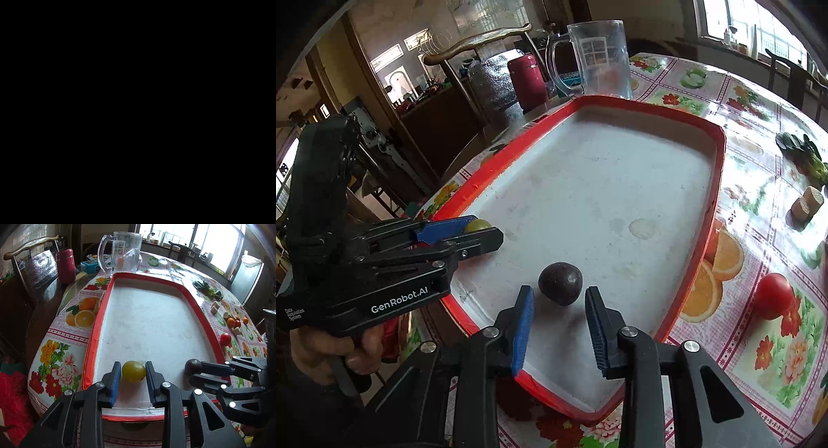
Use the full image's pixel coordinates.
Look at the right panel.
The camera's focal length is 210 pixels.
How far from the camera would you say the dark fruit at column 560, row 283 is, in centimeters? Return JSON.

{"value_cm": 11.8}

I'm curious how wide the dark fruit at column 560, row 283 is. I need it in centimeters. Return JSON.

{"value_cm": 2.6}

